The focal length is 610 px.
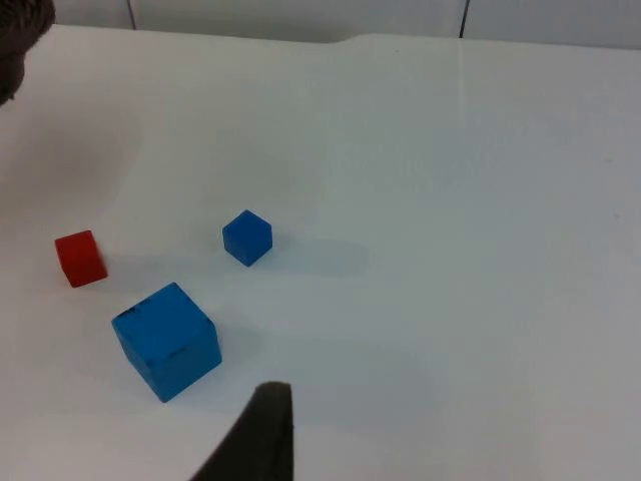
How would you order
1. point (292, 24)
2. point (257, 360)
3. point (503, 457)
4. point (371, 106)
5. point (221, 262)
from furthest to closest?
1. point (292, 24)
2. point (371, 106)
3. point (221, 262)
4. point (257, 360)
5. point (503, 457)

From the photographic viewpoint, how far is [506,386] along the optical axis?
0.429 m

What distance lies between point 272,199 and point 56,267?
0.188m

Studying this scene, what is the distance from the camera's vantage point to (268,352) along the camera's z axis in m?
0.445

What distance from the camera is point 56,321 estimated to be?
46.1 centimetres

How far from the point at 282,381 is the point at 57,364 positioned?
0.528 ft

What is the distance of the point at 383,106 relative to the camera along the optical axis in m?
0.640

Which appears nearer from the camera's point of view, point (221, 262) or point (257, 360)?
point (257, 360)

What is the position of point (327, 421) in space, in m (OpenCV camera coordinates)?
(0.005, 0.110, 0.411)

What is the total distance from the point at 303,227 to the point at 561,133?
0.286 m

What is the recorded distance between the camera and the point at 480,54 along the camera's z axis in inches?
27.77

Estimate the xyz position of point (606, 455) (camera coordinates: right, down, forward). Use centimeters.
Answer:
(18.5, 12.8, 39.7)

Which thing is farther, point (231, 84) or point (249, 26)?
point (249, 26)

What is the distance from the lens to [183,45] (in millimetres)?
710

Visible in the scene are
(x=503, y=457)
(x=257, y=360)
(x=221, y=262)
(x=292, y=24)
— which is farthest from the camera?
(x=292, y=24)

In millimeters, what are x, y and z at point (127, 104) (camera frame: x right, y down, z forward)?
(-198, -158, 635)

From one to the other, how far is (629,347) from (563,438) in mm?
97

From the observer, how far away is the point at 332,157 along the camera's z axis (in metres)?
0.587

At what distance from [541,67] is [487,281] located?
0.327 metres

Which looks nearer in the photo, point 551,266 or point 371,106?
point 551,266

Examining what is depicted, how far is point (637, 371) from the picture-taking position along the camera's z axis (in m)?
0.438

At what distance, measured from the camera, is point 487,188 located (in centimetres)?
56.0

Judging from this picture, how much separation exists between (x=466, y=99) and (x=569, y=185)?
152 millimetres
